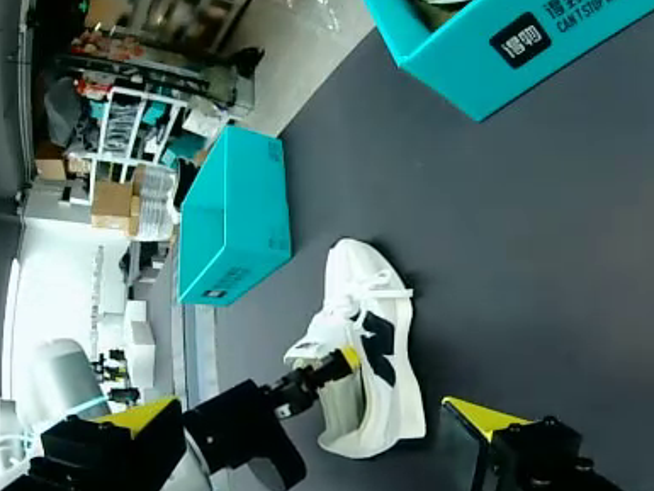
Of the spot at pixel (138,191) and the spot at pixel (437,406), the shallower in depth is the spot at pixel (437,406).
Measured point to point, the spot at pixel (38,277) and the spot at pixel (284,75) are 407.5 cm apart.
The depth of the spot at pixel (585,203) is 27.3 cm.
From where the picture was taken, the spot at pixel (372,298) is about 41.3 cm away.
The camera is separated from the spot at pixel (471,235) by 37.9 cm.
Between the spot at pixel (38,277) and the spot at pixel (284,75), the lens is nearest to the spot at pixel (284,75).
The estimated distance from the spot at pixel (585,203) to the spot at pixel (437,406) is 27.6 cm.
